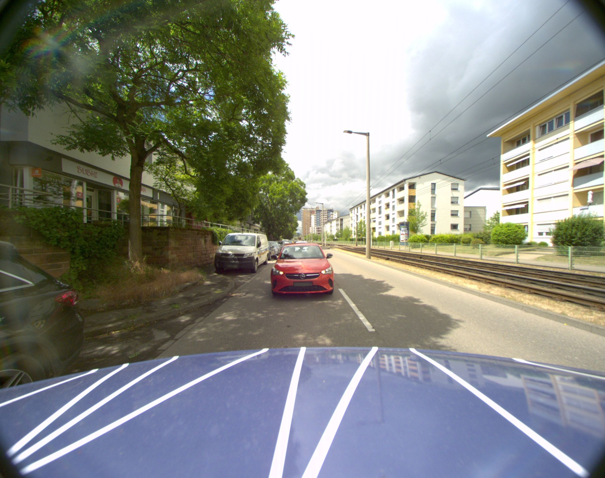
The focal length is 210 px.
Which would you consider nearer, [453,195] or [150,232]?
[150,232]

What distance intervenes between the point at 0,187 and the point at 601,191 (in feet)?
120

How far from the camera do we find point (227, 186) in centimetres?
528

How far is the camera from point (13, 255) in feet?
11.9

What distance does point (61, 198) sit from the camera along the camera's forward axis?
1247 centimetres

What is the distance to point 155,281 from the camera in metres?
5.89

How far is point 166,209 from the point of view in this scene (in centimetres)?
1445

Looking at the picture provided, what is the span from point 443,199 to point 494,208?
1036 cm

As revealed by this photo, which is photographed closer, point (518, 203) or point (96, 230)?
point (96, 230)

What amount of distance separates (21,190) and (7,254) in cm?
606

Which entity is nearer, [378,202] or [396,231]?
[396,231]

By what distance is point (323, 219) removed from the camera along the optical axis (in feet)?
156

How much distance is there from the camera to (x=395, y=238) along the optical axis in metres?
40.7

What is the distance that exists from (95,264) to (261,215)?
2933 centimetres

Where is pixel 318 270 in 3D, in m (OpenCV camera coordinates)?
(0.39, 0.77, 5.54)

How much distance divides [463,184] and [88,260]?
178 feet

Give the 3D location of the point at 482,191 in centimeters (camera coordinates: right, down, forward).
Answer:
(3829, -1074, 4541)

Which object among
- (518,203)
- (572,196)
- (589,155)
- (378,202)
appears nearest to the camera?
(589,155)

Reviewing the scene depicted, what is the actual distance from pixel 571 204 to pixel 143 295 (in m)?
31.7

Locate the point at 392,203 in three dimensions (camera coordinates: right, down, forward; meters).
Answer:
(20.46, -8.75, 48.87)

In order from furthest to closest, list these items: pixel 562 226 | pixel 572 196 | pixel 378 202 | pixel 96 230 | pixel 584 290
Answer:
1. pixel 378 202
2. pixel 572 196
3. pixel 562 226
4. pixel 584 290
5. pixel 96 230

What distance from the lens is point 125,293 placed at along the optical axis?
16.4 feet

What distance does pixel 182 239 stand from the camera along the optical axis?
870 centimetres
